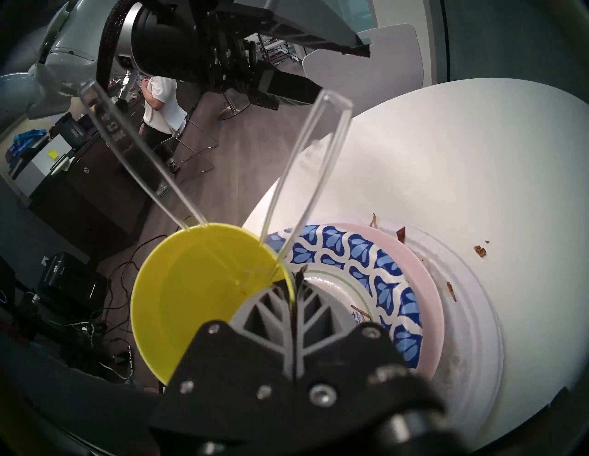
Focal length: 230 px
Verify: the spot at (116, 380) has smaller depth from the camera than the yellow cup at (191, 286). No
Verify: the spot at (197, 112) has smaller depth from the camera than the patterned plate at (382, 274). No
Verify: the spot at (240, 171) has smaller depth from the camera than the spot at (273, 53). Yes
